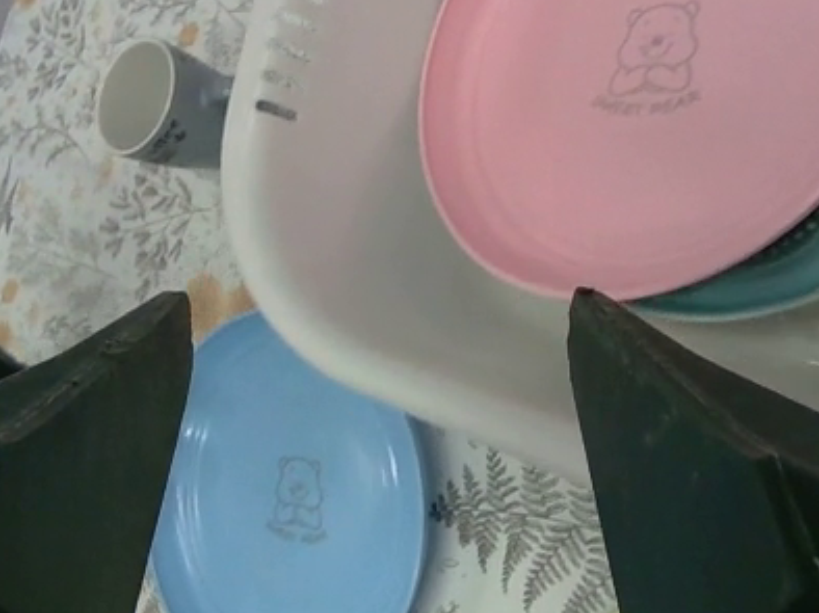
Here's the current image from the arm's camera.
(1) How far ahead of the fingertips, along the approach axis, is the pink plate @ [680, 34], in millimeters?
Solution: 147 millimeters
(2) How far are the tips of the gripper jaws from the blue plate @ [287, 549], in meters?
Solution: 0.337 meters
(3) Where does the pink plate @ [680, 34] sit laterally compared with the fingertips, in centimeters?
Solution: right: 10.3 centimeters
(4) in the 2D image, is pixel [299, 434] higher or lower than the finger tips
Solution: lower
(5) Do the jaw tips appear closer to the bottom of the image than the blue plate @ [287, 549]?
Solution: no
